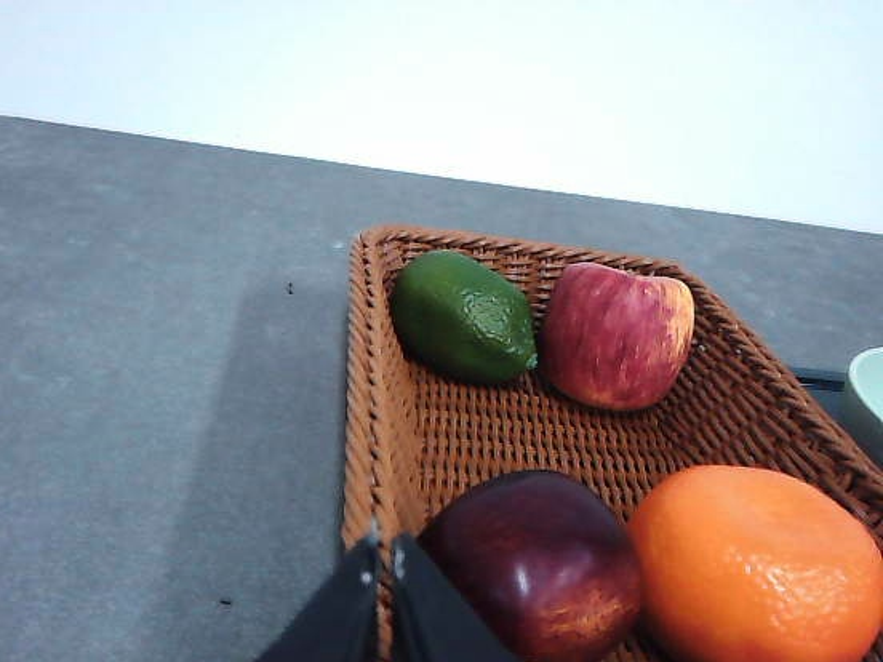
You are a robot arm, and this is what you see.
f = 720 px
Question: The orange fruit seen at [760, 574] lands on which side, left or right, if the image is flipped top-to-bottom?
Answer: Right

Question: Viewing this photo on a small screen that starts at the top and scrolls down, which of the green avocado-like fruit seen at [461, 319] or the orange fruit seen at [760, 574] comes into view first?
Answer: The green avocado-like fruit

Question: In a mirrored copy of this image, which would be further right, the orange fruit seen at [760, 574] or the dark red apple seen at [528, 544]?
Answer: The dark red apple

Question: Moving straight at a fixed speed, which of the green avocado-like fruit seen at [461, 319] or the dark red apple would take the camera more seconds to touch?
Answer: The green avocado-like fruit

Question: If fog creeps into the image from the top edge, which of the dark red apple or the green avocado-like fruit seen at [461, 319] is swallowed first?
Answer: The green avocado-like fruit

